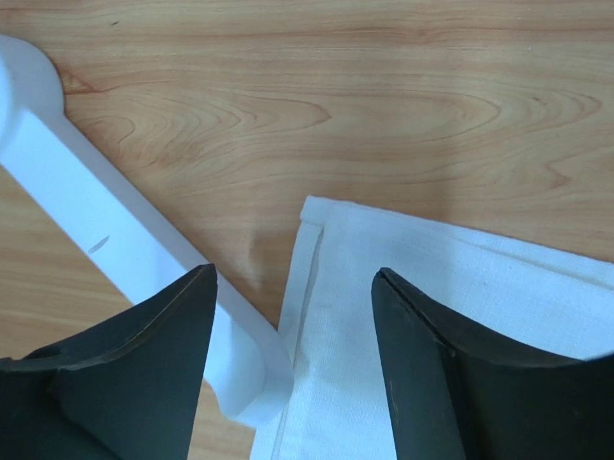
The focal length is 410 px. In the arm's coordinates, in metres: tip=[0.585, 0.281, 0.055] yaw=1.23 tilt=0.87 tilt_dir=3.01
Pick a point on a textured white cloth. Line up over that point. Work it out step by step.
Textured white cloth: at (578, 305)
Spot straight below the gripper: (304, 269)
Offset right in the picture: about 0.101 m
Offset up in the picture: about -0.012 m
Picture right, in the arm's axes = (cos(yaw), sin(yaw)) = (cos(1.23), sin(1.23)) = (0.334, 0.942)
Picture up, in the arm's axes = (-sin(yaw), cos(yaw)) = (-0.942, 0.334)
Move = offset right * picture right + offset up * picture up = 0.101 * (0.334, 0.942) + (-0.012) * (-0.942, 0.334) = (0.045, 0.091) m
New position = tip + move = (0.585, 0.281) + (0.045, 0.091) = (0.630, 0.372) m
Length of the move = sqrt(0.045^2 + 0.091^2) = 0.102 m
Lined up to begin with (within 0.02 m)? 0.102 >= 0.02, so no
